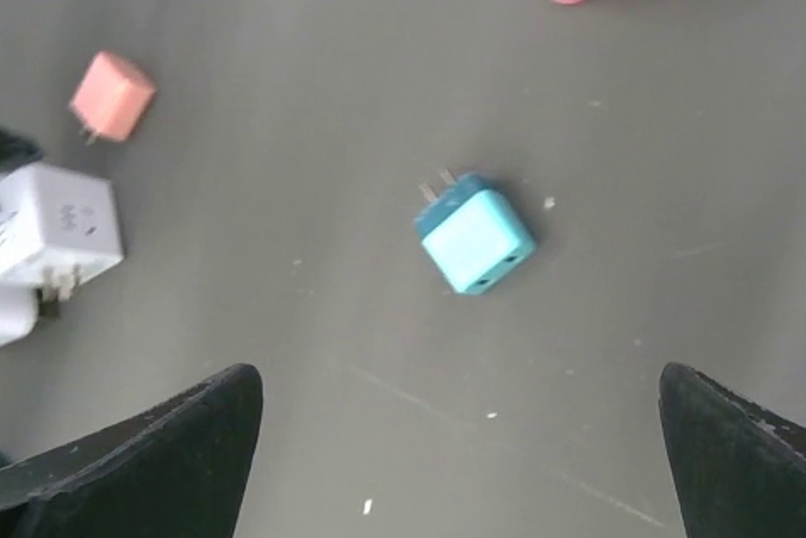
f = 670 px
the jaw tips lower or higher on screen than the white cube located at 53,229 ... lower
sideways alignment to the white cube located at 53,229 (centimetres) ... left: 26.0
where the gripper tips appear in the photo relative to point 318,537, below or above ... above
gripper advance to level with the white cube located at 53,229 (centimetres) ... 21.2
